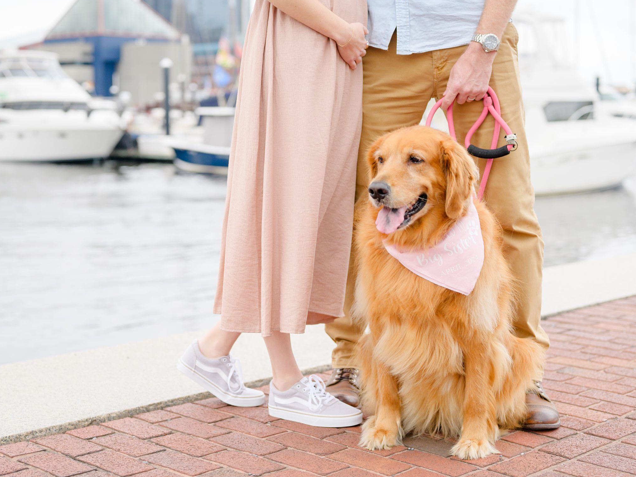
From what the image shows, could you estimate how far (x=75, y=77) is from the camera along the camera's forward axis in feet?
204

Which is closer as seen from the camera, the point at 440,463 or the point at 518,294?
the point at 440,463

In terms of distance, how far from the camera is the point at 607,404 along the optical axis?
2.76m

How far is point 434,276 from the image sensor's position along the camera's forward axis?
87.9 inches

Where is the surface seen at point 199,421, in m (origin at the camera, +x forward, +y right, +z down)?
(2.63, -0.44, 0.69)

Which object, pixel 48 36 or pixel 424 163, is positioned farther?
pixel 48 36

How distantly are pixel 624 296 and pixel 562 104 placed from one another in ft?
37.2

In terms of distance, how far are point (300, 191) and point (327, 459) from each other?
91 cm

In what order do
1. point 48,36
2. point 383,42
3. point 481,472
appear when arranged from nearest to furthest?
1. point 481,472
2. point 383,42
3. point 48,36

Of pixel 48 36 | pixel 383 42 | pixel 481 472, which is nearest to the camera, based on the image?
pixel 481 472

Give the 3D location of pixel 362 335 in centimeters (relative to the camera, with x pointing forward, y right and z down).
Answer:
(276, 17, 38)

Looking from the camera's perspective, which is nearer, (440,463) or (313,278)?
(440,463)

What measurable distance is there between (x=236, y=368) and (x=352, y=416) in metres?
0.53

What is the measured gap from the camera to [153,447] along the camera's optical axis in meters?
2.35

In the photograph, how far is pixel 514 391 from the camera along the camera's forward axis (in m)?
2.47

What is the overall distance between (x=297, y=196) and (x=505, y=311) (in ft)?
2.72

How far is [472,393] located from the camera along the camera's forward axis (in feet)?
7.72

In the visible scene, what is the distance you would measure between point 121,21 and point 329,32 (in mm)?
68294

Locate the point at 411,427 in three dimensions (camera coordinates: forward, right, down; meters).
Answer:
(2.51, 0.34, 0.68)

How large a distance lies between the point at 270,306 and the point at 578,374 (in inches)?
60.7

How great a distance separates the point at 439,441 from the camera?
2486 millimetres

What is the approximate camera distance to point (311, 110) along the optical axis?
2489 millimetres

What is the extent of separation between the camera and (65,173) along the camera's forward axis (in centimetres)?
2164
